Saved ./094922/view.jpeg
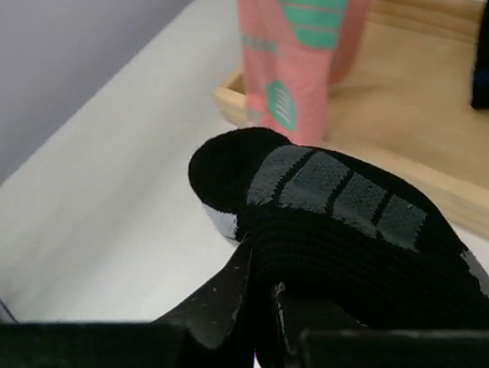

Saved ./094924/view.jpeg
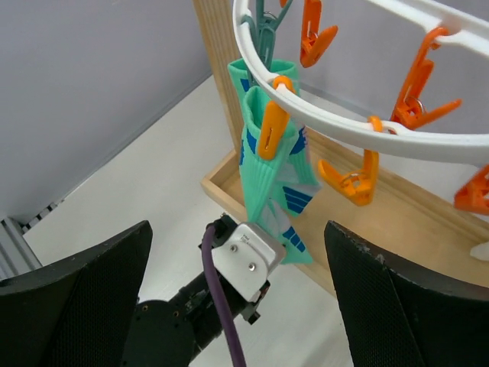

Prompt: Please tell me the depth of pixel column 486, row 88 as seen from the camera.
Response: About 497 mm.

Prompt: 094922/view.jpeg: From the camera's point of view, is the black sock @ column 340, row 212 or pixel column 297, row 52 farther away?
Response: Pixel column 297, row 52.

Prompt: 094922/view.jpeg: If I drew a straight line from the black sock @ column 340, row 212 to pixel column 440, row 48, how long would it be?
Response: About 471 mm.

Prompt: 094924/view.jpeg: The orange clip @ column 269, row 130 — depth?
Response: About 204 mm.

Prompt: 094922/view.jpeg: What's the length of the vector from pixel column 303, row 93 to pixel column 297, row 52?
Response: About 35 mm.

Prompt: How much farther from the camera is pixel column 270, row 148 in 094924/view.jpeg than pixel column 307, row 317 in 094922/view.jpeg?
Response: 136 mm.

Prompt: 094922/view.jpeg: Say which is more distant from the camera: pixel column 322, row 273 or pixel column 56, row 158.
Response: Pixel column 56, row 158.

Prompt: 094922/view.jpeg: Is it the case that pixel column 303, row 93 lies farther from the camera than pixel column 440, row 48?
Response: No.

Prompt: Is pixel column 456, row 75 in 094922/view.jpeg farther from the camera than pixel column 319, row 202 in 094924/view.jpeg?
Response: No.

